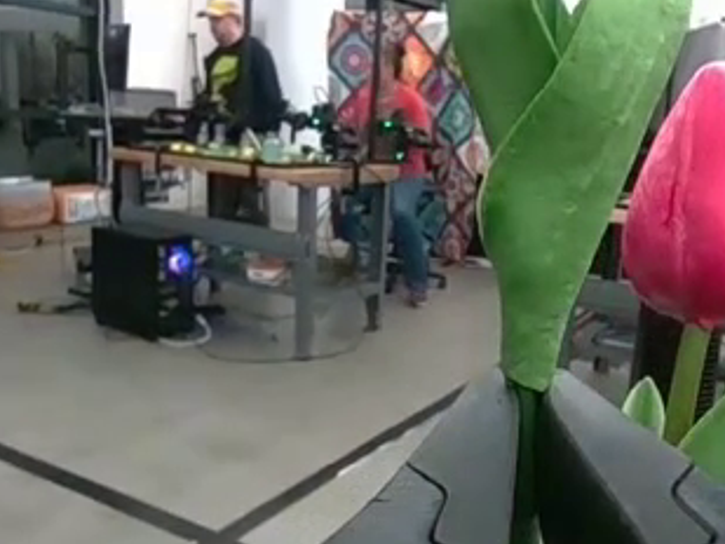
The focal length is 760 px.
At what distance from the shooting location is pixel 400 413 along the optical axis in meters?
2.86

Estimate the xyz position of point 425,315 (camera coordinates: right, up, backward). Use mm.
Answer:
(354, -235, -4131)

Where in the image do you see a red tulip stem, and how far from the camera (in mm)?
(524, 216), 99 mm

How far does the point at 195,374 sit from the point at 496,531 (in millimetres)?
3286

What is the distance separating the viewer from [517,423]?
0.09 metres

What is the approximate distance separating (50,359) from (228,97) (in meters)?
1.63

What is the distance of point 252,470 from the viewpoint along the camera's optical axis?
242.7 cm

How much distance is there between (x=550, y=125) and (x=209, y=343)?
361.5 centimetres

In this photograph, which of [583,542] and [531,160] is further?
[531,160]

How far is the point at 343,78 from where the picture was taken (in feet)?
15.27

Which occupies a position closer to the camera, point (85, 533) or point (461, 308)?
point (85, 533)

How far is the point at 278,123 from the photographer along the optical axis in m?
4.10

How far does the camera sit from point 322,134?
3687 millimetres

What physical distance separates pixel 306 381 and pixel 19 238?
127.65 inches

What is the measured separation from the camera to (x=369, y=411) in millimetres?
2881

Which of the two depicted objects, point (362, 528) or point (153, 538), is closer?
point (362, 528)

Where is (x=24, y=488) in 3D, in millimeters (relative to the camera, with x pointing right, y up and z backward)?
(-960, -626, -2327)

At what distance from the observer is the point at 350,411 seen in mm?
2880
